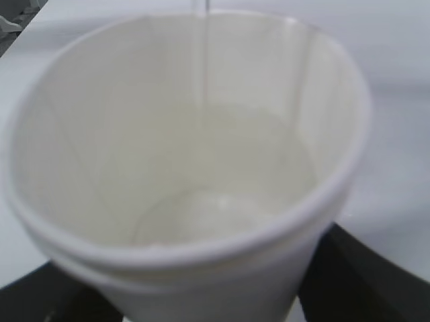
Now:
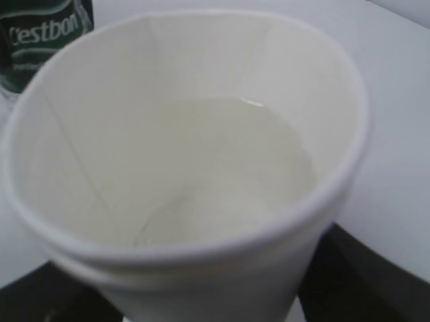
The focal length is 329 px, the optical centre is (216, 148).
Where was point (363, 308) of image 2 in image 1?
on the gripper
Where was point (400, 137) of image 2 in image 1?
out of view
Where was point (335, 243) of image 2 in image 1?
on the gripper
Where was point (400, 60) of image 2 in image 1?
out of view
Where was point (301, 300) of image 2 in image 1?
on the gripper
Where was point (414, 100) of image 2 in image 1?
out of view
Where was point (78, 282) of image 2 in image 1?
on the gripper
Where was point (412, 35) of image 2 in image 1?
out of view
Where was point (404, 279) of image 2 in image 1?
on the gripper
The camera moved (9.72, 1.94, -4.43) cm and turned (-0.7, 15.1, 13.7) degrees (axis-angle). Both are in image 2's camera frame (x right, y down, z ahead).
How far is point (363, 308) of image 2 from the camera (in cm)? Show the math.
Match in image 1: it moves with the camera, so can't triangulate
Depth ≈ 6.2 cm
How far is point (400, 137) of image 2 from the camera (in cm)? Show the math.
Match in image 1: out of view, so can't triangulate
Depth ≈ 23.3 cm
